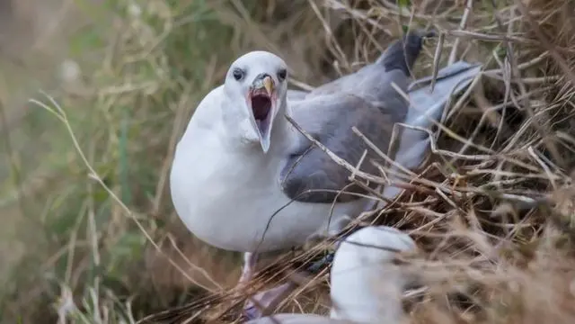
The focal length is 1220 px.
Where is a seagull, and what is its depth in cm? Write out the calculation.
Position in the image: (280, 162)
Opposite edges: (178, 213), (466, 65)
Span in pixels = sqrt((466 - 178)**2 + (213 - 65)**2) = 324 px
Physical span ~ 30.0 cm
Depth = focal length * physical span / span in pixels = 1220 * 30.0 / 324 = 113.0 cm
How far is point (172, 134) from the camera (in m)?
1.41
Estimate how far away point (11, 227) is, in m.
1.37
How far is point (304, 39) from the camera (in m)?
1.46
